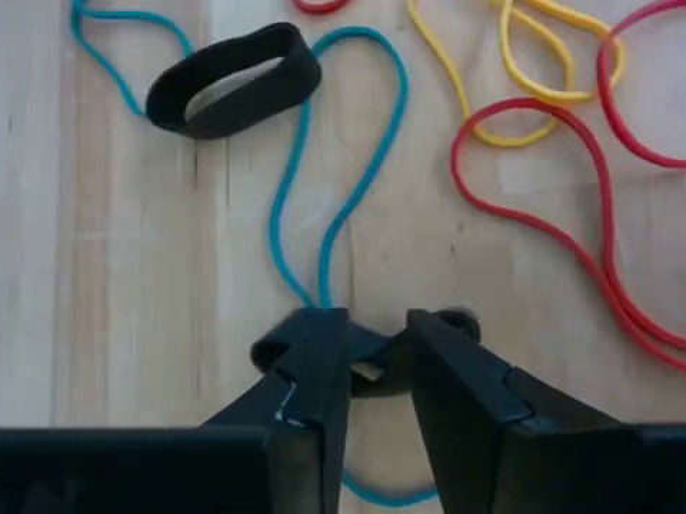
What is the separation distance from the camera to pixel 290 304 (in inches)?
5.57

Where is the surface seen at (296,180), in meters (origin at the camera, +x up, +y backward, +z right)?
(0.024, -0.147, -0.015)

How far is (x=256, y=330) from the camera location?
144 mm

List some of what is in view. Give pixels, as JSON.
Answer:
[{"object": "wide black band", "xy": [232, 79]}]

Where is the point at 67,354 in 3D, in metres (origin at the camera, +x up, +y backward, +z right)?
(-0.035, -0.166, -0.099)

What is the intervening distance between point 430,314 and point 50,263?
14.9 cm

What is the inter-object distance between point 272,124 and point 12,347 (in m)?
0.130

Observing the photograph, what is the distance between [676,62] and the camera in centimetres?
11.8

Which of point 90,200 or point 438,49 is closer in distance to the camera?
point 438,49

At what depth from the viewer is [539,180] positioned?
0.124 metres

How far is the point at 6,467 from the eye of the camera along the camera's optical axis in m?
0.035

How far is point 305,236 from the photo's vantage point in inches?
5.64

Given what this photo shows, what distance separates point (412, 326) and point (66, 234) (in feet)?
0.470

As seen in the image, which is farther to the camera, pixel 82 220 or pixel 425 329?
pixel 82 220

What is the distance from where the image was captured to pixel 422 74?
0.139m

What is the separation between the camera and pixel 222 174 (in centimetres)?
15.6

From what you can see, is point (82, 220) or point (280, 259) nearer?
point (280, 259)

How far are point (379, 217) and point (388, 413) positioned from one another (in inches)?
2.17
